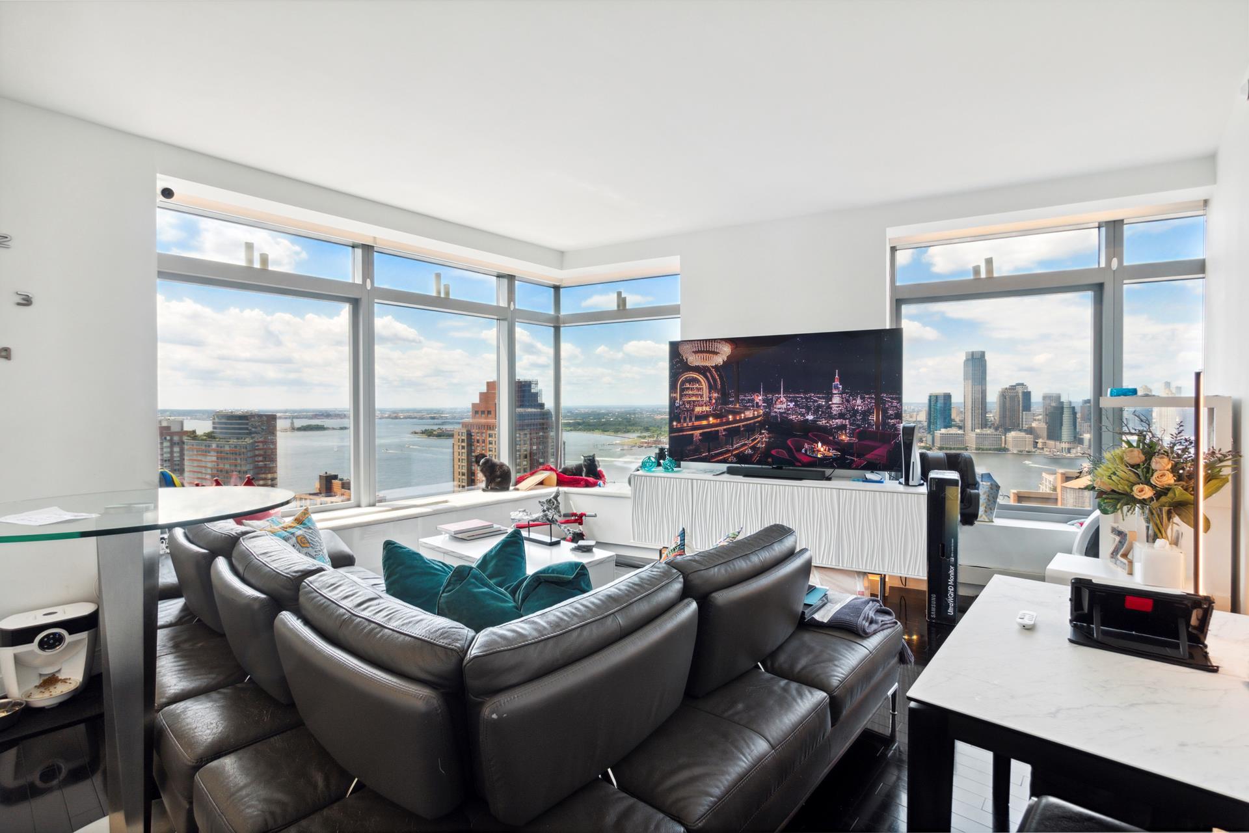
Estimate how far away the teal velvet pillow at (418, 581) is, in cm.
194.5
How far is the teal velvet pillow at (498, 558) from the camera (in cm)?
210.4
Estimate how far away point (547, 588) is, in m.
1.81
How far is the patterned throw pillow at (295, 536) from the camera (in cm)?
276.6
